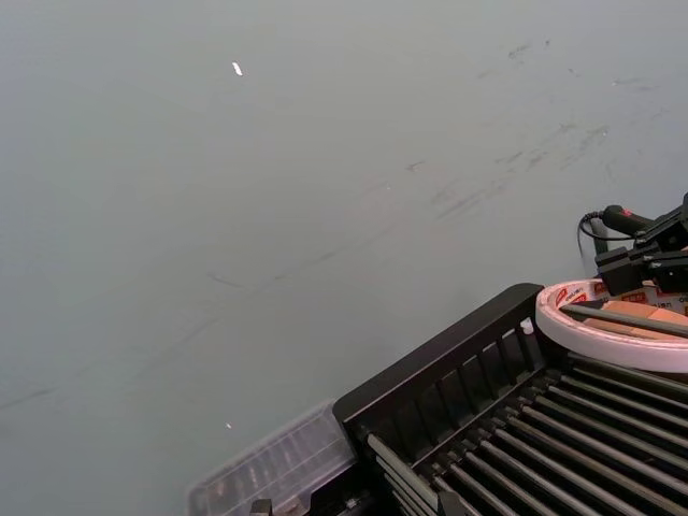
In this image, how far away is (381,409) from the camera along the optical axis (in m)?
0.391

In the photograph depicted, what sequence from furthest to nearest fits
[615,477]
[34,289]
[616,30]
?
[616,30] > [34,289] > [615,477]

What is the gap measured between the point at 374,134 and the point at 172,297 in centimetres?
25.1

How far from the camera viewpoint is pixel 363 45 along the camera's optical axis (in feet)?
1.256

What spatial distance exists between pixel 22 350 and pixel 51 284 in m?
0.072

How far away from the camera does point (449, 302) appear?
0.517m

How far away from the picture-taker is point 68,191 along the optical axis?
1.174 feet

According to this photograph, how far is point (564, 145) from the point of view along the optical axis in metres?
0.527

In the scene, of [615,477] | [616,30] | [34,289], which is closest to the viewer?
[615,477]

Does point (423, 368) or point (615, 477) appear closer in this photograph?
point (615, 477)

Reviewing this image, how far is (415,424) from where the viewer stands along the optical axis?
16.18 inches

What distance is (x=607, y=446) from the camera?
332 millimetres

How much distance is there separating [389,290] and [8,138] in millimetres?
372

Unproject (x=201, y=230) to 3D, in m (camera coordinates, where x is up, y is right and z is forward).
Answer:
(0.026, -0.136, 0.396)

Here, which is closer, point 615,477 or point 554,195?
point 615,477

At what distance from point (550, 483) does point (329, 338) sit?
0.243m

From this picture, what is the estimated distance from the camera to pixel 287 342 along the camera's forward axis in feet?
1.490

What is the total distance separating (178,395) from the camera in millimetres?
435

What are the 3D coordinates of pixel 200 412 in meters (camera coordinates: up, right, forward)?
(-0.162, -0.155, 0.447)

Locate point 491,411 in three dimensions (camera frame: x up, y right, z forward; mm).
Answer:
(-153, 144, 424)

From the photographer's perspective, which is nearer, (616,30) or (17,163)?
(17,163)

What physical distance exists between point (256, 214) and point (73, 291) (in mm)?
179

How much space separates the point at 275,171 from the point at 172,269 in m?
0.134
